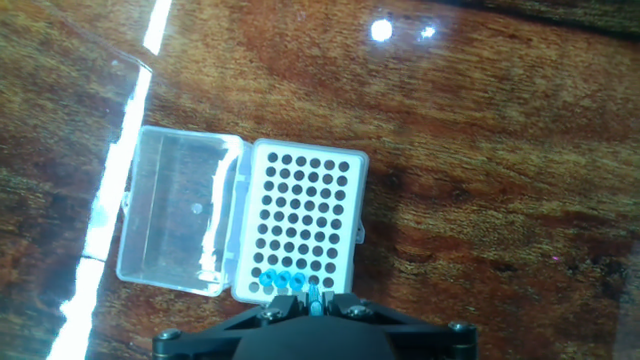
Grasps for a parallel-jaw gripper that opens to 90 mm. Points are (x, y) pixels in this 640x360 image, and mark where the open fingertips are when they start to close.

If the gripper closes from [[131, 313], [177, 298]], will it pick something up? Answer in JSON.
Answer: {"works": false, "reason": "misses"}

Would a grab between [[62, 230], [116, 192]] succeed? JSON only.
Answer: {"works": false, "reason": "misses"}

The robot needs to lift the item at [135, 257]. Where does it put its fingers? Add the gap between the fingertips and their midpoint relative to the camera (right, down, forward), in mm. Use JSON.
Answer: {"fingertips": [[112, 244], [157, 229]], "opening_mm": 40, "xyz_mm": [-158, 51, 381]}

